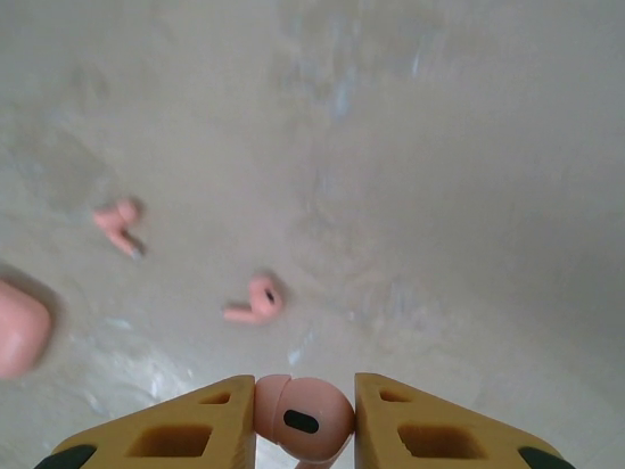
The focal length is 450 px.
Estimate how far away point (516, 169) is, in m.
0.215
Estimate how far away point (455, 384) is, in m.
0.209
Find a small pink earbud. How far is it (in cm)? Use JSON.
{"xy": [304, 413], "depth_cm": 8.2}
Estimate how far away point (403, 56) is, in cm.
23.1
